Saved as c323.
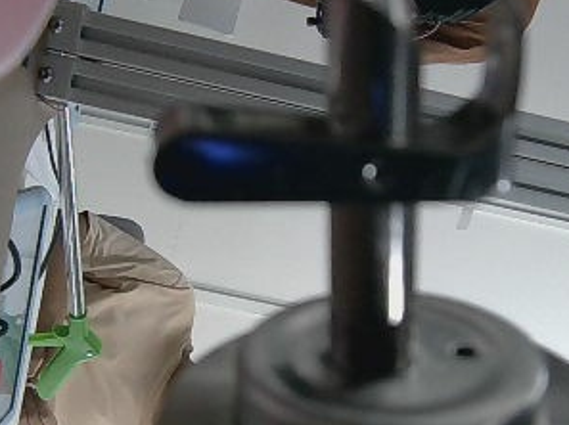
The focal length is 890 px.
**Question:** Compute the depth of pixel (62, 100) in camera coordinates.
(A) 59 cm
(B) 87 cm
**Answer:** (A) 59 cm

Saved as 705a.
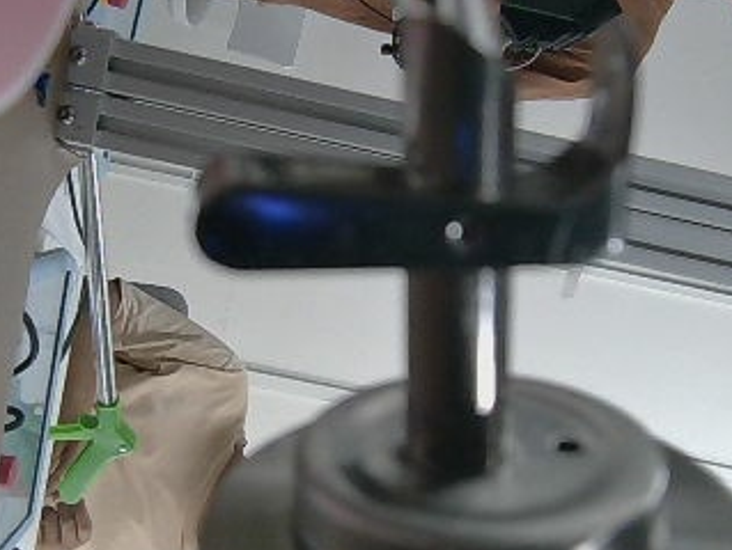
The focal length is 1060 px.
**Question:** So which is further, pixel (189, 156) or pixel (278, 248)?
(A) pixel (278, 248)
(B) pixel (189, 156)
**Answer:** (B) pixel (189, 156)

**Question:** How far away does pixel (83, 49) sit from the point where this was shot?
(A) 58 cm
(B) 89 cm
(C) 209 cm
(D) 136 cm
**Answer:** (A) 58 cm

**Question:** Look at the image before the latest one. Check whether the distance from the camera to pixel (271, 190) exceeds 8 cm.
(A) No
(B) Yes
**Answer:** (B) Yes

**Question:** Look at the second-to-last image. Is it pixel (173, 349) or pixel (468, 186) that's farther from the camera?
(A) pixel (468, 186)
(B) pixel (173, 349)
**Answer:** (B) pixel (173, 349)

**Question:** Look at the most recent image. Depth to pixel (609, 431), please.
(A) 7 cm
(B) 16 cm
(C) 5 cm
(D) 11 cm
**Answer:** (B) 16 cm

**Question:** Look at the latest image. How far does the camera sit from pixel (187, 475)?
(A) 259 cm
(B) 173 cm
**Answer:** (B) 173 cm

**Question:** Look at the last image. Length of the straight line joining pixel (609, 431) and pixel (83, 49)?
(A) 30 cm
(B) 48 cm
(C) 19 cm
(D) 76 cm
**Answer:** (B) 48 cm

